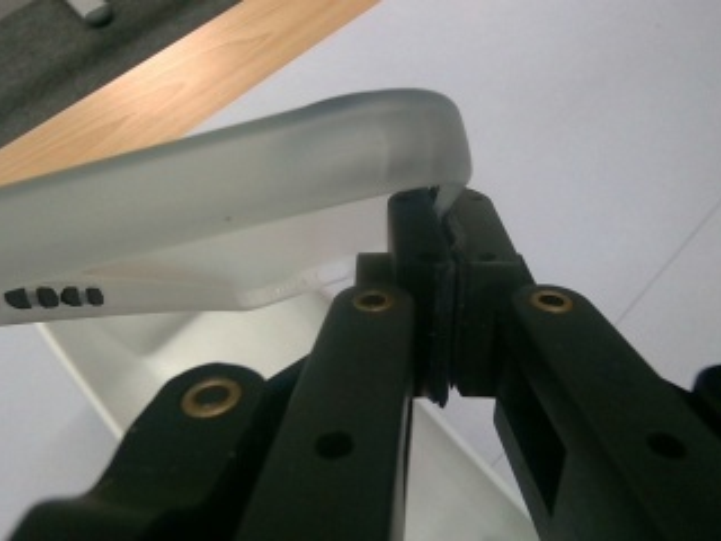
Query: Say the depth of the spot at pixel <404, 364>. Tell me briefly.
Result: The spot at pixel <404, 364> is at a depth of 6.7 cm.
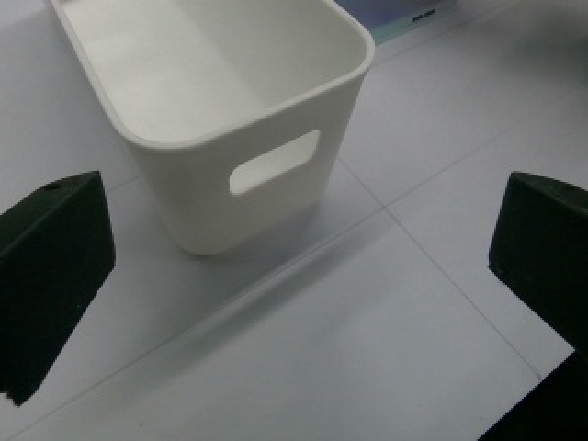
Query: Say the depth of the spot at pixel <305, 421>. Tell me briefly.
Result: The spot at pixel <305, 421> is at a depth of 16.5 cm.
